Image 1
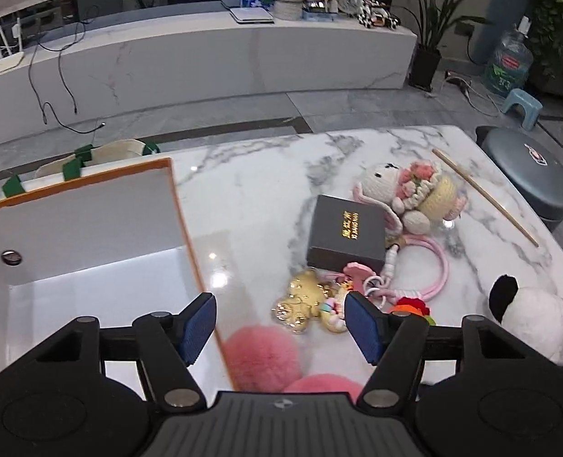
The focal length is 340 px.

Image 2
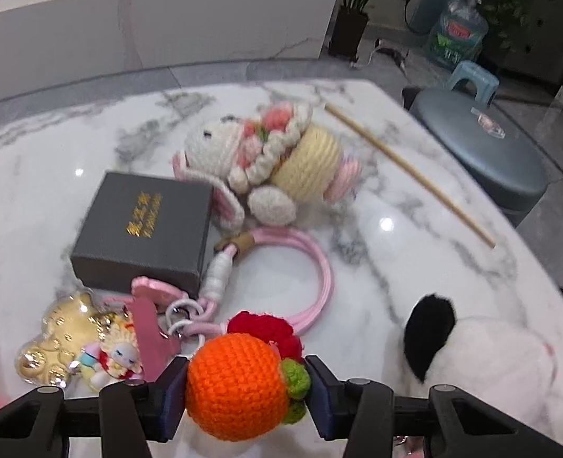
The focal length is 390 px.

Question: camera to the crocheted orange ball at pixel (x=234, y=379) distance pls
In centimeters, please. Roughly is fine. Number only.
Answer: 12

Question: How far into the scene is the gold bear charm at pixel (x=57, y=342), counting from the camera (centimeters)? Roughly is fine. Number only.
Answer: 18

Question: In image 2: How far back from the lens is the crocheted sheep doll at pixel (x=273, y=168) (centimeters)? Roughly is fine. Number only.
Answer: 24

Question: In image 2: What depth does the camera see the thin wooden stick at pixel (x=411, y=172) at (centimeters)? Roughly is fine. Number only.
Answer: 37

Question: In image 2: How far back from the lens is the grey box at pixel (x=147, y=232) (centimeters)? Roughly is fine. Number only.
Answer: 21

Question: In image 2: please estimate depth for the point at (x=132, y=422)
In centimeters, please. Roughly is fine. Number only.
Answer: 7

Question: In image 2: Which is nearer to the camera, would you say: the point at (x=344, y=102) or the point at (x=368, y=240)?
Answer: point at (x=368, y=240)

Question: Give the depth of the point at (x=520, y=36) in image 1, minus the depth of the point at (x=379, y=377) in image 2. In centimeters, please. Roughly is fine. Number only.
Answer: 126

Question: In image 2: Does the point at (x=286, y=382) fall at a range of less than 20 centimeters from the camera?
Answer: Yes.

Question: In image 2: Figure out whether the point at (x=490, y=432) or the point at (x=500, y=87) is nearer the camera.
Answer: point at (x=490, y=432)

